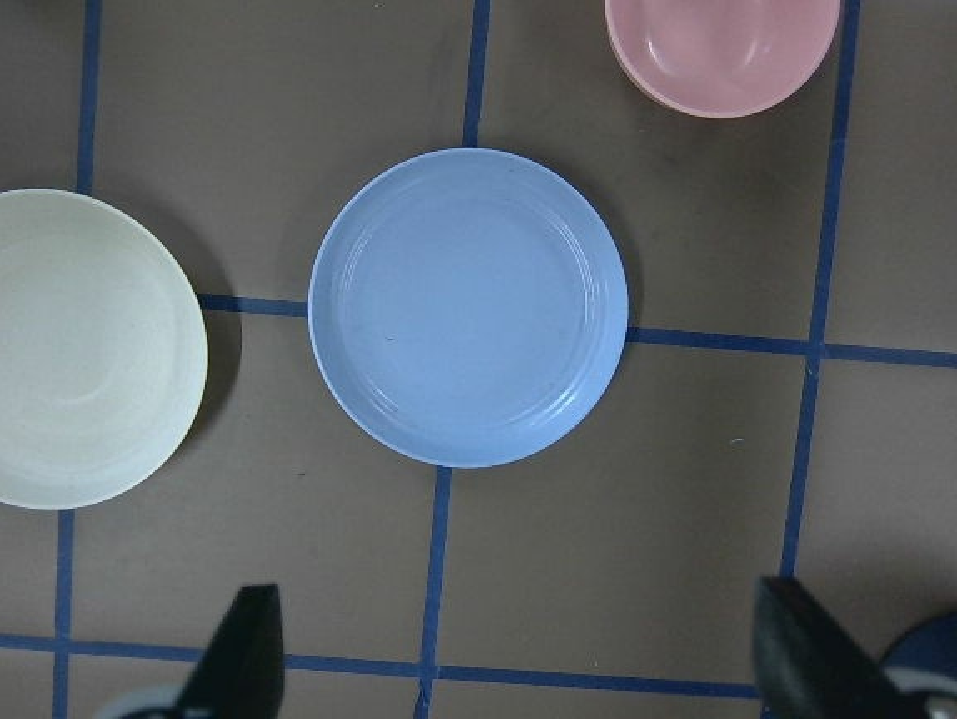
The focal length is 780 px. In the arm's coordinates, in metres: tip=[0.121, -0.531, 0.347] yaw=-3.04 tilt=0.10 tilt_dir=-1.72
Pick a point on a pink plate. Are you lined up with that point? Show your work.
Pink plate: pixel (724, 5)
Spot straight below the gripper: (463, 397)
Gap right in the image ≈ 0.169 m
Gap up in the image ≈ 0.246 m
Image right, in the arm's axes = (cos(yaw), sin(yaw)) = (cos(-3.04), sin(-3.04)) = (-0.995, -0.101)
Image up, in the arm's axes = (-sin(yaw), cos(yaw)) = (0.101, -0.995)
Move = gap right × image right + gap up × image up = 0.169 × (-0.995, -0.101) + 0.246 × (0.101, -0.995) = (-0.143, -0.262) m
Goal = tip + move = (0.121, -0.531) + (-0.143, -0.262) = (-0.022, -0.793) m
Distance to move = √((-0.143)² + (-0.262)²) = 0.298 m
Lined up (within 0.02 m)? 0.298 ≥ 0.02, so no
